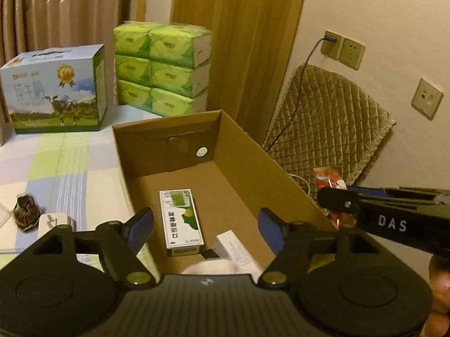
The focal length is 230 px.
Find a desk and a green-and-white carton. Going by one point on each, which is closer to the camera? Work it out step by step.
Desk: pixel (58, 163), depth ≈ 45.2 cm
Green-and-white carton: pixel (181, 219), depth ≈ 36.0 cm
Compare the depths: 36.0 < 45.2
Closer to the camera: green-and-white carton
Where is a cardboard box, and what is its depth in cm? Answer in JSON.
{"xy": [244, 157], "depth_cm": 41.6}
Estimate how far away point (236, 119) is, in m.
0.93
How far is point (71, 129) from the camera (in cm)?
53.6
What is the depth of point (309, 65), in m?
0.74
